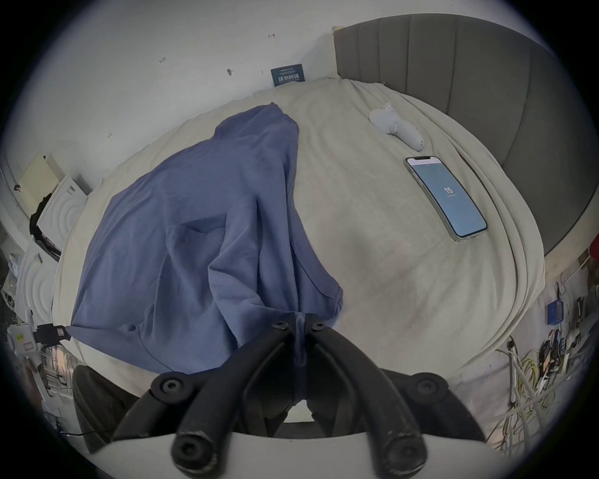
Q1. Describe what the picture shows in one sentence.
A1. A black gripper reaches over a cream-covered surface holding a crumpled blue garment, a phone and a small white object, with cables and other clutter around the edges.

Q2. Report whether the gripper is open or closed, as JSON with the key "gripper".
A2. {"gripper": "closed"}

Q3. farther from camera: the phone at pixel (446, 198) than the point at pixel (396, 128)? (Y/N)
A3. N.

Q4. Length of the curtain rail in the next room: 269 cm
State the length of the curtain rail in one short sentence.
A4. The curtain rail is 269 cm long.

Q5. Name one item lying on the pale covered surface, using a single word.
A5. Phone

